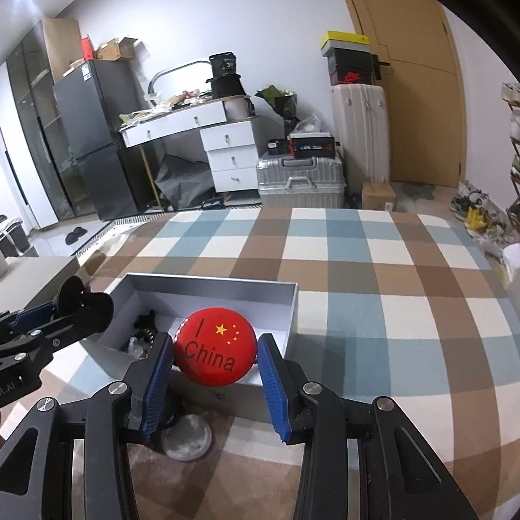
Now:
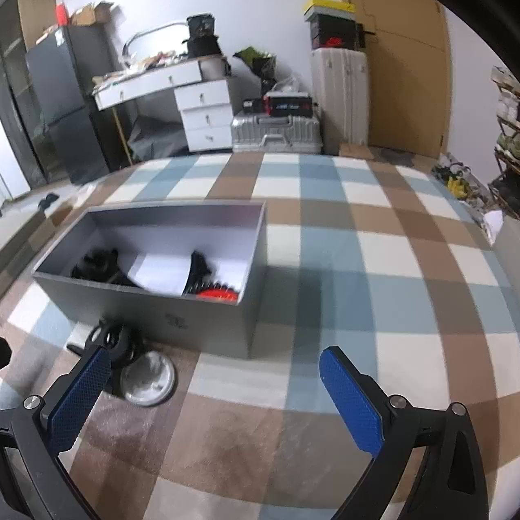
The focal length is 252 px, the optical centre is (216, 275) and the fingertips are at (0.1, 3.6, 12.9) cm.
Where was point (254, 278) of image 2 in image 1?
[288, 353]
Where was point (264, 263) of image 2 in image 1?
[295, 332]
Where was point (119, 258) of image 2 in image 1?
[156, 319]
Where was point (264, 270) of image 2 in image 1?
[294, 340]
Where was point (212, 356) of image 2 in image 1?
[246, 420]
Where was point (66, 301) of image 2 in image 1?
[106, 361]
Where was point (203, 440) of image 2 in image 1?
[235, 490]
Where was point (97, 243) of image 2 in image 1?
[136, 305]
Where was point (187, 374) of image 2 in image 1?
[223, 435]
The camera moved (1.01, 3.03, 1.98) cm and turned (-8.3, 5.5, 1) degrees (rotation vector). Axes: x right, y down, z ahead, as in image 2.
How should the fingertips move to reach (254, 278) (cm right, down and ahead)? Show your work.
In image 1: (288, 353)
Lens distortion: too large to triangulate
Depth ≈ 15.3 cm
Right of the camera = (x - centre x) · depth / focal length = (254 - 216) · 15.3 / 252 = 2.3 cm
Down from the camera = (y - centre y) · depth / focal length = (278 - 275) · 15.3 / 252 = 0.2 cm
Offset = (right, down, depth) - fingertips = (2.3, 0.2, 15.3) - (0.1, 3.6, 12.9) = (2.2, -3.4, 2.4) cm
Between the fingers? no
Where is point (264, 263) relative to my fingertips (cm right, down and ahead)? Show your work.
In image 1: (295, 332)
Lens distortion: too large to triangulate
Depth ≈ 19.7 cm
Right of the camera = (x - centre x) · depth / focal length = (264 - 216) · 19.7 / 252 = 3.8 cm
Down from the camera = (y - centre y) · depth / focal length = (263 - 275) · 19.7 / 252 = -0.9 cm
Offset = (right, down, depth) - fingertips = (3.8, -0.9, 19.7) - (0.1, 3.6, 12.9) = (3.7, -4.5, 6.8) cm
Between the fingers? no
